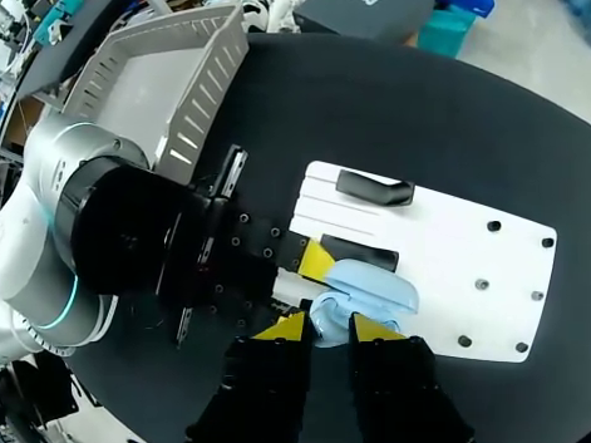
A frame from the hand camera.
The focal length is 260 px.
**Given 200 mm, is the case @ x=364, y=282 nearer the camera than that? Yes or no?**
yes

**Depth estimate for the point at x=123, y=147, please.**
173 mm

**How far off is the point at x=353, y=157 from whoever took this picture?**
264 mm

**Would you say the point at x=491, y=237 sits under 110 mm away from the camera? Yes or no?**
no

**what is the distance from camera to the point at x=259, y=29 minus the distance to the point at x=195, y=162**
248 mm

